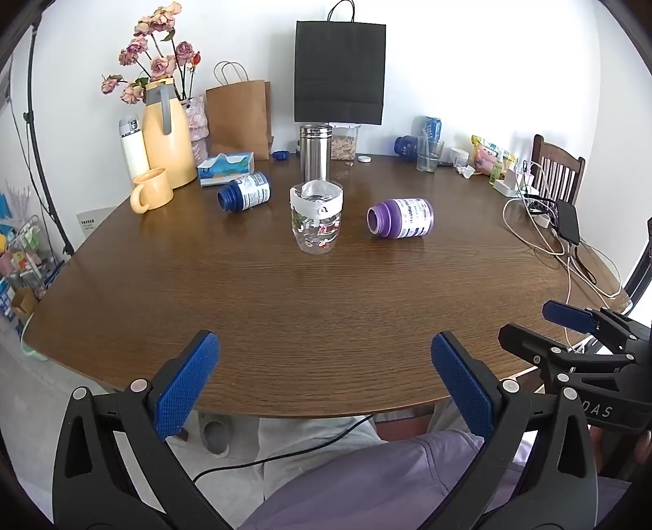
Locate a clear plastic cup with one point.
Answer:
(316, 217)

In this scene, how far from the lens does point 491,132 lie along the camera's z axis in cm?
71.5

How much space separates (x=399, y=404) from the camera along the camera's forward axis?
0.198 m

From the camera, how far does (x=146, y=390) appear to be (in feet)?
0.201

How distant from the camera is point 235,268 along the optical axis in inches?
13.24

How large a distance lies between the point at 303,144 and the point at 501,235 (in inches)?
17.24

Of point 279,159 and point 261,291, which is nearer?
point 261,291

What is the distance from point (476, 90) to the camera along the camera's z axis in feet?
2.026

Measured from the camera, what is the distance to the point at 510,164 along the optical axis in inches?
27.03

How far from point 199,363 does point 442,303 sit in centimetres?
28.8

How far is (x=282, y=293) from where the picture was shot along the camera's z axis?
0.304m

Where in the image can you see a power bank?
[568, 220]

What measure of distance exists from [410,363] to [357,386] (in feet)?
0.203

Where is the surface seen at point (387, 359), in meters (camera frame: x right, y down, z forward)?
(0.065, 0.100, 0.237)

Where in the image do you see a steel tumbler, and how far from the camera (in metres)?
(316, 153), 0.439 metres

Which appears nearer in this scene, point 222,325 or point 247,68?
point 222,325

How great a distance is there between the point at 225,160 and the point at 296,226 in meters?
0.314

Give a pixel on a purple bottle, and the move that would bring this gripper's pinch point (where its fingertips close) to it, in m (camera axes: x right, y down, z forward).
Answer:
[401,217], offset (0.115, -0.100, 0.227)

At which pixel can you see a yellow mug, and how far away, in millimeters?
(150, 190), 446 millimeters

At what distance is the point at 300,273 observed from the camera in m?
0.332

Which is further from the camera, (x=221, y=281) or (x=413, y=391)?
(x=221, y=281)

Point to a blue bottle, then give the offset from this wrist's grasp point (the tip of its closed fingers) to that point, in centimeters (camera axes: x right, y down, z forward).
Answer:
(245, 191), offset (-14.0, -15.9, 29.2)

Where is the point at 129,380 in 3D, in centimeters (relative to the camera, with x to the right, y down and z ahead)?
(-21.4, 13.1, 19.1)
